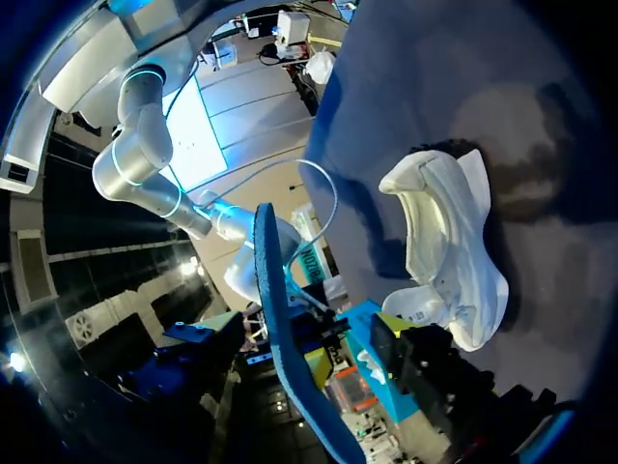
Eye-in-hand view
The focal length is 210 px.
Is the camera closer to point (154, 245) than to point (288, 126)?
no

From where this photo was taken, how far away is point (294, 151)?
~2.13 meters

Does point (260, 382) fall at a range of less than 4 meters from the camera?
no

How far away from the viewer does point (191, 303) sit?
~5.24 meters

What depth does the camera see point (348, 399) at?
~2.29 meters

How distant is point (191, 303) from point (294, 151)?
~5.45 meters

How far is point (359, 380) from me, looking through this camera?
~2.52 meters

